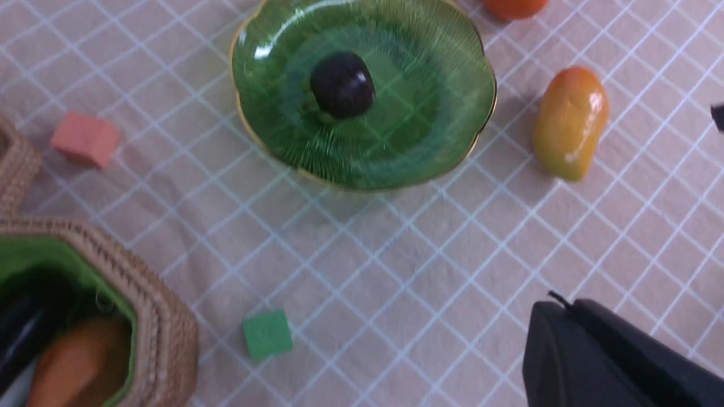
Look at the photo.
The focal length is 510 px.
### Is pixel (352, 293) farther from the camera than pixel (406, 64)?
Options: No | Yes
No

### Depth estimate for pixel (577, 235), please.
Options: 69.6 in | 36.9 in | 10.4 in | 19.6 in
19.6 in

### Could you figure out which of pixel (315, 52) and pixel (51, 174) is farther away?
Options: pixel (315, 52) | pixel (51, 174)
pixel (315, 52)

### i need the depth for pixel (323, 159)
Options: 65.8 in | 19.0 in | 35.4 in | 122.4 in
19.0 in

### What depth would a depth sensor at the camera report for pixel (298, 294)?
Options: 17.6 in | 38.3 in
17.6 in

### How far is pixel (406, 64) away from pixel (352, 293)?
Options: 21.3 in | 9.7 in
9.7 in

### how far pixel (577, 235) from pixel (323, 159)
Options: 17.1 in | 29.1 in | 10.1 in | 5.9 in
10.1 in

